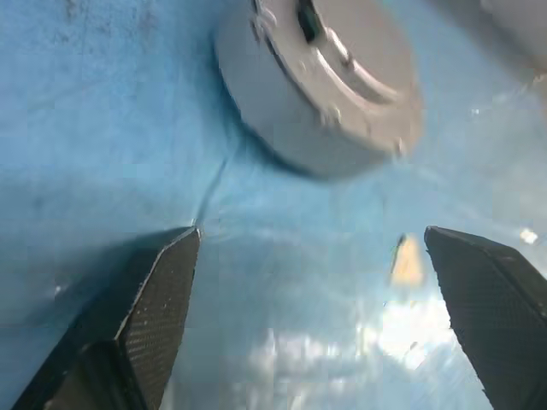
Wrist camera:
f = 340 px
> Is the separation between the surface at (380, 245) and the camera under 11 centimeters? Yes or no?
no
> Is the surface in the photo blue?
Yes, it's blue.
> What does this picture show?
It shows a close-up from a gripper's camera of a round grey object on a shiny blue surface, with two dark gripper fingers at the lower edges.
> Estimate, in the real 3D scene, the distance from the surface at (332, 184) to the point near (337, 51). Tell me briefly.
6 centimeters or so.
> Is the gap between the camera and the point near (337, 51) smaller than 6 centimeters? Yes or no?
no
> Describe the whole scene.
A round, thick grey object with a raised feature on its top rests on a glossy blue surface that has a crease and some worn marks. Two dark, textured gripper fingers reach in from the lower left and lower right. Bright reflections shine on the surface near the right finger.
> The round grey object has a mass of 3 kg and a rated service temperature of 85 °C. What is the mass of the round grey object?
The round grey object has a mass of 3 kg.
